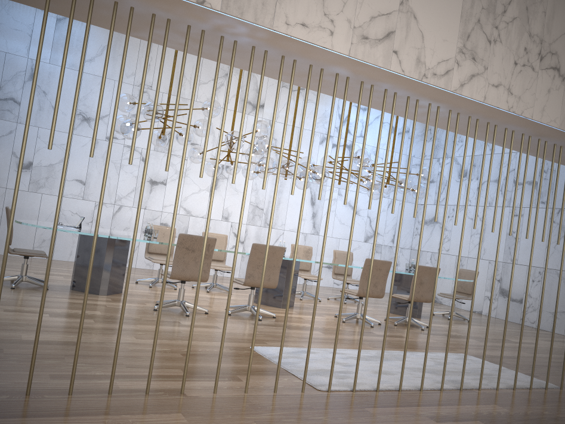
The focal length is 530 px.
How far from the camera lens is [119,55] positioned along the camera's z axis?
10.8 meters

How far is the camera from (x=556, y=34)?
4.85 metres

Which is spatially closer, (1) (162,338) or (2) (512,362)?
(1) (162,338)

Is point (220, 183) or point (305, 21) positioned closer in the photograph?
point (305, 21)

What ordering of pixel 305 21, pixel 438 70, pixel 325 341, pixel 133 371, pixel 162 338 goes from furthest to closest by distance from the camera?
pixel 325 341 > pixel 162 338 > pixel 438 70 > pixel 133 371 > pixel 305 21

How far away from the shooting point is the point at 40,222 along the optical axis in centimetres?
722

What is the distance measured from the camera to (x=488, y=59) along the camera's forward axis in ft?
14.6

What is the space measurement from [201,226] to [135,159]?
2.03m

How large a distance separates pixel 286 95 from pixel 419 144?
4263 mm

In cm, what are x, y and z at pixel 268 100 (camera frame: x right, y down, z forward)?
(-34, -262, 1237)

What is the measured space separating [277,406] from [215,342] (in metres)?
1.77

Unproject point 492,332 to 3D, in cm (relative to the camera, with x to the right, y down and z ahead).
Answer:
(363, 209, 919)

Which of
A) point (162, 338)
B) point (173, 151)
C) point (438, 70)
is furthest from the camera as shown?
point (173, 151)

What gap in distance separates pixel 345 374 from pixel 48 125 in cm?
810

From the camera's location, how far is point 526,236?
5.16 metres

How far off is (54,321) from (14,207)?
2.43 metres

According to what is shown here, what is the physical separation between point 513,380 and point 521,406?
39.0 inches

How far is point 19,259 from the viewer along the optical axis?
961 centimetres

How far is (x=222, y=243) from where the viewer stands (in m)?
9.62

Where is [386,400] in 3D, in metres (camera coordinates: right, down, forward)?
(0.82, 1.47, 4.16)

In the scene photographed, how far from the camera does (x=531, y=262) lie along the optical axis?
519 centimetres

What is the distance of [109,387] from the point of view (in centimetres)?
335

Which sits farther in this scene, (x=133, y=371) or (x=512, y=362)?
(x=512, y=362)
